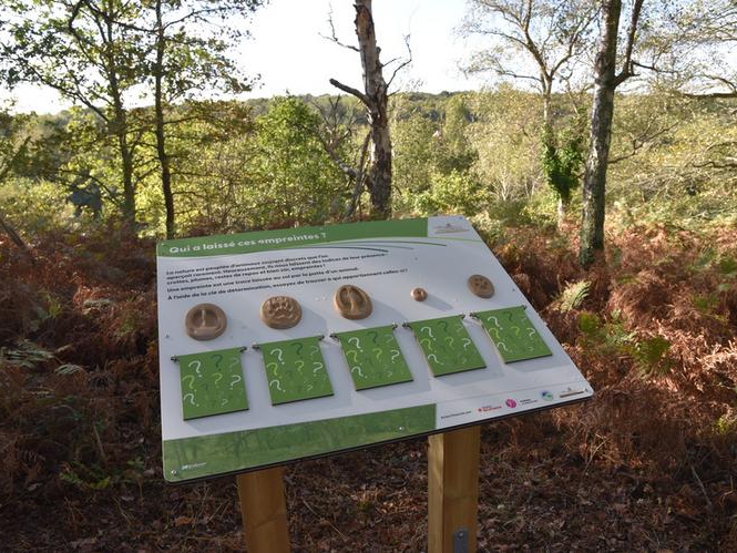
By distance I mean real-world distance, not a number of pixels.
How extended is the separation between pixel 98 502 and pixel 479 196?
2825cm

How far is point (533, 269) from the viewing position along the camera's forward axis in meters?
6.50

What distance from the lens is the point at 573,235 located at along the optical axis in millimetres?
9002

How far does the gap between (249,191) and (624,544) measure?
21.2 meters

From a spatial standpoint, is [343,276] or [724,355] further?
[724,355]

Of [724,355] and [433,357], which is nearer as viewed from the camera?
[433,357]

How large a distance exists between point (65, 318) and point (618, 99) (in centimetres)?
2417

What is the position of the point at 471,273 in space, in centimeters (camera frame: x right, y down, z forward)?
(51, -2, 251)

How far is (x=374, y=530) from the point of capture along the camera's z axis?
124 inches

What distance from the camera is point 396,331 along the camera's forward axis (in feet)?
7.17

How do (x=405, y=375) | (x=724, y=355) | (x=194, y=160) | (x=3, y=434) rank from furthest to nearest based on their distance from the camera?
(x=194, y=160) > (x=724, y=355) > (x=3, y=434) > (x=405, y=375)

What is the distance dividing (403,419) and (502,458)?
7.22 feet

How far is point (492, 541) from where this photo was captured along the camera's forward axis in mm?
3079

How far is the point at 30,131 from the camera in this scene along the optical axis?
9.74m

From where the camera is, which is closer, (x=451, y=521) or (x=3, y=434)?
(x=451, y=521)

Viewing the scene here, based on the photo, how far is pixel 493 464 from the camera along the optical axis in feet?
12.2

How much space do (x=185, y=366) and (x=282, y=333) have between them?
0.39 m

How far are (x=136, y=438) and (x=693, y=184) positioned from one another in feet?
42.4

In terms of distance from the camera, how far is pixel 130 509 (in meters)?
3.04

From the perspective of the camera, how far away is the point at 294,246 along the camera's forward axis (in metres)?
2.37

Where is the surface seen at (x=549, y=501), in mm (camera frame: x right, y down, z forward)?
(1200, 1496, 3383)

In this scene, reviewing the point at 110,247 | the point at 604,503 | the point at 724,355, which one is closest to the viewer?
the point at 604,503

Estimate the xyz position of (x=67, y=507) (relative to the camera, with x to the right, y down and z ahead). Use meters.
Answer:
(-1.77, 1.35, 2.95)
